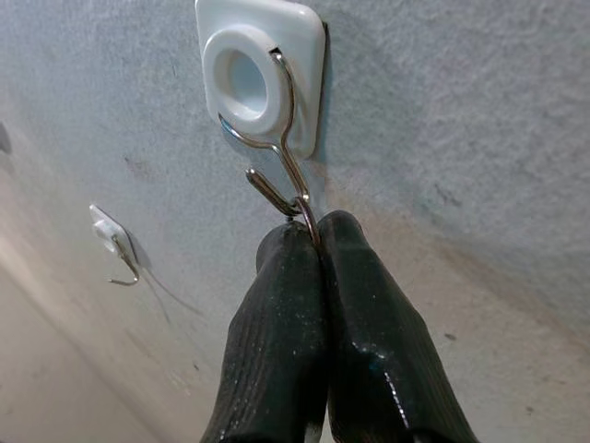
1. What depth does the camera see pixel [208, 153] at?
approx. 0.145 m
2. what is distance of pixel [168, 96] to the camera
approx. 0.140 m
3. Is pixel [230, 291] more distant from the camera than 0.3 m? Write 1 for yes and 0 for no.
0
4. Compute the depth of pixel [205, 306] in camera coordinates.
approx. 0.247 m
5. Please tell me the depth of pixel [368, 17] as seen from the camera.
approx. 0.080 m
